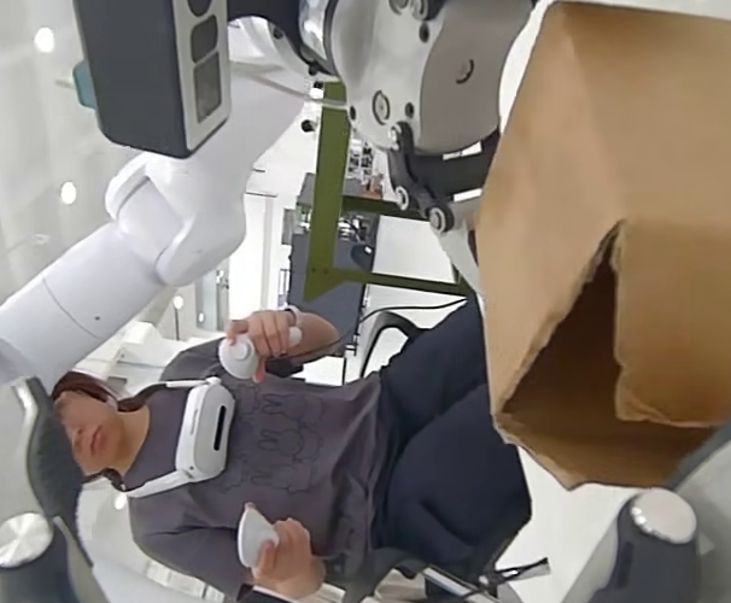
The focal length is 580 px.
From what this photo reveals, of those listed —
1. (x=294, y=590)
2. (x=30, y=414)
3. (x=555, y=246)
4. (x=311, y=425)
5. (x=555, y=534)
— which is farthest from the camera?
(x=311, y=425)

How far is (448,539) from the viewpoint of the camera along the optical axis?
0.80 metres

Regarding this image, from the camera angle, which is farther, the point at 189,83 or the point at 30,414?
the point at 189,83

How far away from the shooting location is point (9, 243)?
5.15 metres

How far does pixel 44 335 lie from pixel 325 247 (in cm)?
61.3

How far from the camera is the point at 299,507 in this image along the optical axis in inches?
35.35

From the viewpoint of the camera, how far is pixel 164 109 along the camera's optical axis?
16.3cm

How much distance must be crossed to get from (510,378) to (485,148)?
0.12 meters

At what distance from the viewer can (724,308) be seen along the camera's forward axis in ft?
0.33

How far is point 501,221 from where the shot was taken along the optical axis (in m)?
0.16

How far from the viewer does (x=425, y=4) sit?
0.564ft

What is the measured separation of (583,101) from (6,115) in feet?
19.80

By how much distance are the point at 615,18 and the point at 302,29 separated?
5.17 inches

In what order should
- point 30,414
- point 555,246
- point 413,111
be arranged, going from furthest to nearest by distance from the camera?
point 413,111 → point 555,246 → point 30,414

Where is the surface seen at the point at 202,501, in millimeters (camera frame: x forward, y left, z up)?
(896, 263, -317)

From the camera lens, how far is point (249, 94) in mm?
352

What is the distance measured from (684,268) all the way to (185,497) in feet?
3.04

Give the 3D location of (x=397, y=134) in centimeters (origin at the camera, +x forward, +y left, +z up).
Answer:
(20.5, -1.1, 5.9)

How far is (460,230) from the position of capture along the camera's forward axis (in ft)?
0.70

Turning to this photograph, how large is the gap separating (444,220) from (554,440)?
0.10 m

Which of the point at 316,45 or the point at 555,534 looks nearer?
the point at 316,45

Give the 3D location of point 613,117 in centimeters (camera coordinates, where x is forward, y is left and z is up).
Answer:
(11.4, -4.9, 3.7)

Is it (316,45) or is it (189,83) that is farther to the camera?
(316,45)
